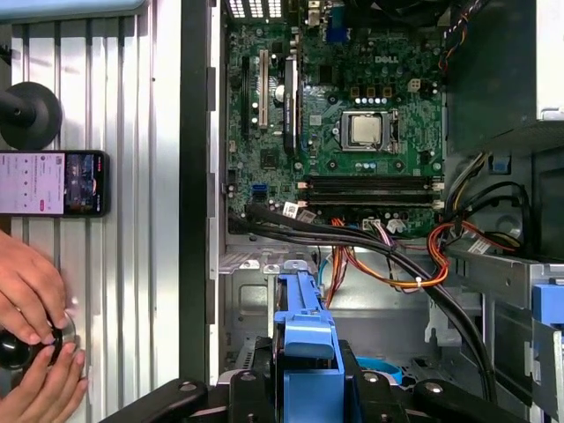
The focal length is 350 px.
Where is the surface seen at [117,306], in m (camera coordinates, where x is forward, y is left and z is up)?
(0.421, 0.200, -0.110)

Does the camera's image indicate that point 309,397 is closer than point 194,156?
Yes

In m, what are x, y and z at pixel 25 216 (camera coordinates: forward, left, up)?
(0.415, 0.309, -0.001)

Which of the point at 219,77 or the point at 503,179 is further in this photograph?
the point at 503,179

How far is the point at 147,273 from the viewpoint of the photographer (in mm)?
420

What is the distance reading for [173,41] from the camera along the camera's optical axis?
0.421m

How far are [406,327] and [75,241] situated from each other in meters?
0.412

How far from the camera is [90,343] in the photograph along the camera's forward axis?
1.386ft

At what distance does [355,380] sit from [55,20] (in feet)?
1.719

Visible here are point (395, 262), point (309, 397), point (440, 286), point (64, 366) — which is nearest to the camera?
point (309, 397)

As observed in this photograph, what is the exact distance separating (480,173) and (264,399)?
0.397 m

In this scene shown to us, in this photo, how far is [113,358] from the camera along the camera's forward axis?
420mm

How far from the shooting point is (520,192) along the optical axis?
0.395 metres

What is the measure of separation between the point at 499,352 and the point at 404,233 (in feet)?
0.475

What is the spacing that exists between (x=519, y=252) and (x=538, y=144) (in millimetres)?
108

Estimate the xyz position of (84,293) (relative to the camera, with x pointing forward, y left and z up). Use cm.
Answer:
(42.3, 24.2, -9.5)

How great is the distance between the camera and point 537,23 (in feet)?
0.826

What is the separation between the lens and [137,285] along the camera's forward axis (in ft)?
1.386

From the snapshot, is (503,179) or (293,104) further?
(503,179)

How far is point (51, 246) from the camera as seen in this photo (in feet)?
1.388

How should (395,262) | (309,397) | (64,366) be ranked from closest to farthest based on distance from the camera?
(309,397), (395,262), (64,366)

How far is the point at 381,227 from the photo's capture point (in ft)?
1.185

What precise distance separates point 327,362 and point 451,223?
286 millimetres
